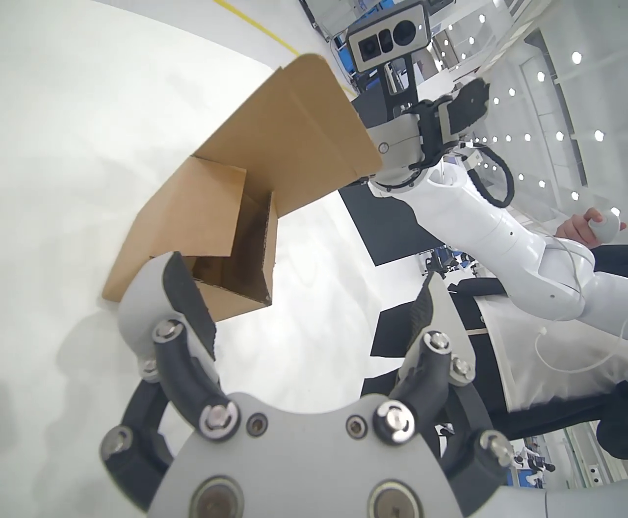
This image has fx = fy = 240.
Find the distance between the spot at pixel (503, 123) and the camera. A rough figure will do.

18 ft

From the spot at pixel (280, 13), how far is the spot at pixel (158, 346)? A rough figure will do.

14 ft

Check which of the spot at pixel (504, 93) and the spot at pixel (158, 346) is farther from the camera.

the spot at pixel (504, 93)

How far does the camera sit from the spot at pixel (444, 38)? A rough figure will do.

17 ft

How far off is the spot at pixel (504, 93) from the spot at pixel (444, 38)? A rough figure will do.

6 ft

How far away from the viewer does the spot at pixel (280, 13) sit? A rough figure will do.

9 ft

